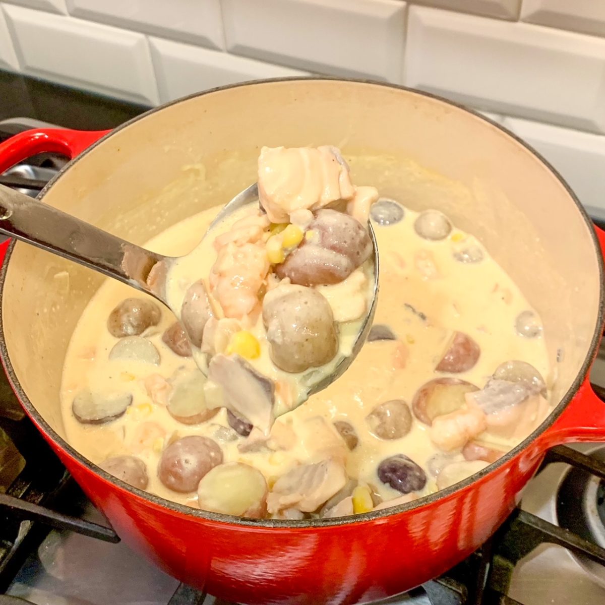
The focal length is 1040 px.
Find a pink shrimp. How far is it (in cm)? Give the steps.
Position in the image: (239, 278)
Edge pixels: (230, 316), (247, 242)
Apparent size = √((247 − 230)² + (316 − 242)²) = 76 px
Actual size ≈ 3.2 cm
Distance = focal length × actual size ÷ apparent size = 1040 × 3.2 ÷ 76 = 43.8 cm
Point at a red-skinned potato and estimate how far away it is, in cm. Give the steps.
Position in the image: (327, 251)
Edge pixels: (280, 278), (362, 226)
Apparent size = √((362 − 280)² + (278 − 226)²) = 97 px
Actual size ≈ 4.2 cm
Distance = focal length × actual size ÷ apparent size = 1040 × 4.2 ÷ 97 = 45.0 cm
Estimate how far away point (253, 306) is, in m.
0.445
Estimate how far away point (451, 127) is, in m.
0.516
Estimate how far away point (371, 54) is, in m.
0.516
